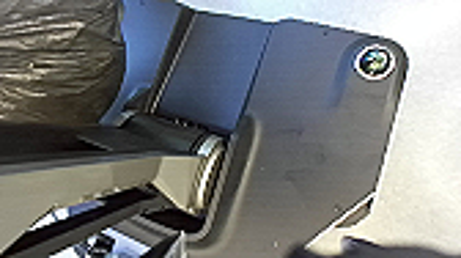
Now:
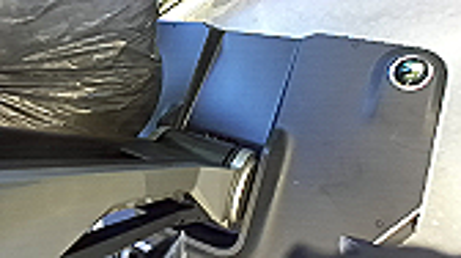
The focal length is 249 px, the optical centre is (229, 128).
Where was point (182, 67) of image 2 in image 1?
[150, 48]
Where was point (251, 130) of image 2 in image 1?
[220, 116]
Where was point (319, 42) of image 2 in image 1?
[291, 27]
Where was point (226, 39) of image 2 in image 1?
[196, 20]
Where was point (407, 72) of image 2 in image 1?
[371, 61]
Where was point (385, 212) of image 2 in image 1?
[343, 197]
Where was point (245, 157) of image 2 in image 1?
[212, 144]
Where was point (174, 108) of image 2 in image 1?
[141, 91]
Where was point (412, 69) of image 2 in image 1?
[377, 59]
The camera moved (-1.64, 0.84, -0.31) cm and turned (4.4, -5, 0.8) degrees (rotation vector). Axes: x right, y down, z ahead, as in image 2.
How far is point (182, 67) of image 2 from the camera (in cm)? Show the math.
Match in image 1: (150, 48)
Lens distortion: small
Corrected for the turn = (150, 48) rotated by (-4.4, 5, -0.8) degrees = (174, 71)
Shift in x = 174 - 182 = -8 px, too small to triangulate
Depth by eye ≈ 52.5 cm
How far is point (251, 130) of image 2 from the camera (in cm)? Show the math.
Match in image 1: (220, 116)
Lens distortion: small
Corrected for the turn = (220, 116) rotated by (-4.4, 5, -0.8) degrees = (242, 135)
Shift in x = 242 - 251 = -9 px, too small to triangulate
Depth by eye ≈ 45.8 cm
